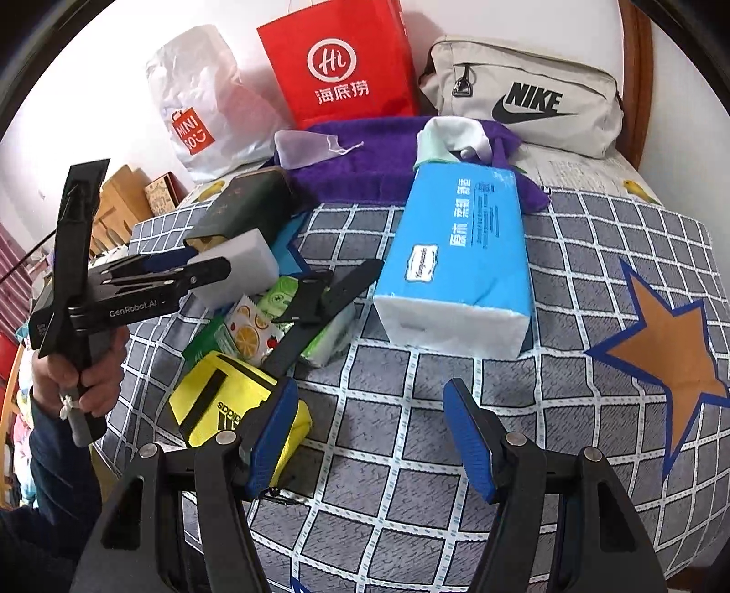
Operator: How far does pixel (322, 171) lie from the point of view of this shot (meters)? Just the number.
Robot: 0.350
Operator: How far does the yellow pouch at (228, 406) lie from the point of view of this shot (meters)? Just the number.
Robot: 0.163
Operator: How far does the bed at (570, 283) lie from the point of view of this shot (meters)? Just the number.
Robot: 0.188
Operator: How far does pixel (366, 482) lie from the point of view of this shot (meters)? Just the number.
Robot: 0.146
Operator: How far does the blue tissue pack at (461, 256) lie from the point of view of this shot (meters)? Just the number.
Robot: 0.150
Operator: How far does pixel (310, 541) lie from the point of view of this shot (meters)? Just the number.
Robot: 0.124
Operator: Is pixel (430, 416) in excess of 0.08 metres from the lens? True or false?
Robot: True.
